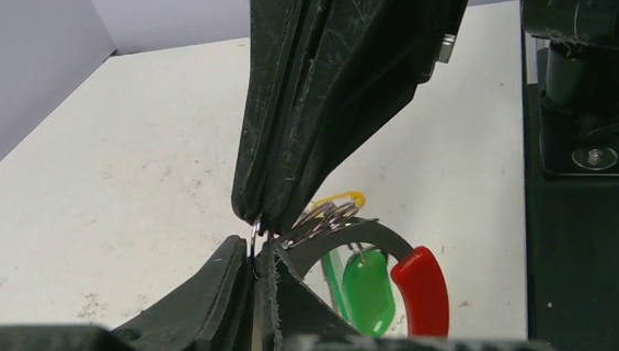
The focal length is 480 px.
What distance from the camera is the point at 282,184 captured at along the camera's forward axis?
0.133 meters

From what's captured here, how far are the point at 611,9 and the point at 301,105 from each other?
0.307m

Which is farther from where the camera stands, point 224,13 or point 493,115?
point 224,13

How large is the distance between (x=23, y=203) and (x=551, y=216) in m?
0.583

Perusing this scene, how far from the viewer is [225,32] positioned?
856mm

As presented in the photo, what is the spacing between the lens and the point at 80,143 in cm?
65.7

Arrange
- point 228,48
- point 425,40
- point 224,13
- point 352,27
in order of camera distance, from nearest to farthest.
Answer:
point 352,27
point 425,40
point 228,48
point 224,13

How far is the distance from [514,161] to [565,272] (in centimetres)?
12.0

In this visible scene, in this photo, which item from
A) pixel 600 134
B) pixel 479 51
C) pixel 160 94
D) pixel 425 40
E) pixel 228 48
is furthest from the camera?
pixel 228 48

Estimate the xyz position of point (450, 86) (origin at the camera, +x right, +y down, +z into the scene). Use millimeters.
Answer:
(152, -96, 531)

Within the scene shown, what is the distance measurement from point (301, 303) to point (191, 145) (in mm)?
508

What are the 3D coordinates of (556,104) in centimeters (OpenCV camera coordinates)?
(21.3, -6.1, 43.1)

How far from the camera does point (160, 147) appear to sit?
589 mm

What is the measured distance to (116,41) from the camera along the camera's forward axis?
938 mm

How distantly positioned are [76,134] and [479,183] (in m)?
0.564

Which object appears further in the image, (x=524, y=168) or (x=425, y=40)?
(x=524, y=168)

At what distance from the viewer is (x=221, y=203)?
1.562 feet

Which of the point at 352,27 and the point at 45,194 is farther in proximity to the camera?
the point at 45,194

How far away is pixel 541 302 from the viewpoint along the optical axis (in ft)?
1.046

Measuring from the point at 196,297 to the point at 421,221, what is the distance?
32.6cm

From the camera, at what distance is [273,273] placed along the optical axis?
0.353 ft

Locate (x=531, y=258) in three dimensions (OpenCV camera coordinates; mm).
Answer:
(157, 59, 346)

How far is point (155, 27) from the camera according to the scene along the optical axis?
890 millimetres
